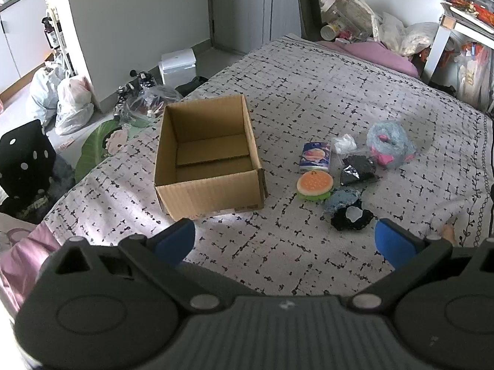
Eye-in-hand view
Input: Which horizontal direction in the frame leads the round orange-and-green burger-shaped squishy to the brown cardboard box at 207,166? Return JSON.
Output: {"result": "left"}
Input: Is the 11 cm finger gap wide enough to fit the round orange-and-green burger-shaped squishy? Return JSON.
Output: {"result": true}
